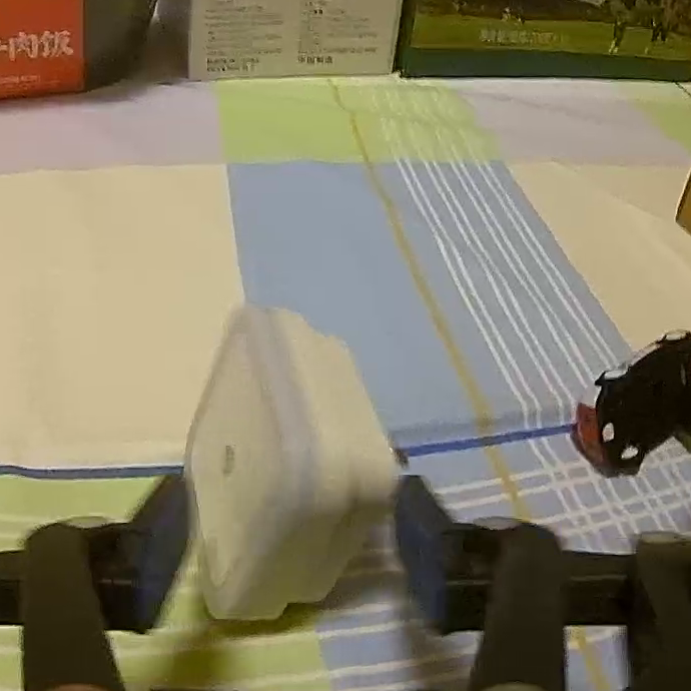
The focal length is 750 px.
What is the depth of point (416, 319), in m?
0.277
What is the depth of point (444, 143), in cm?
39.1
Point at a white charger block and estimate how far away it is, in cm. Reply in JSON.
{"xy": [288, 449], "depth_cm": 13.8}
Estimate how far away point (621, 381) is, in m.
0.220
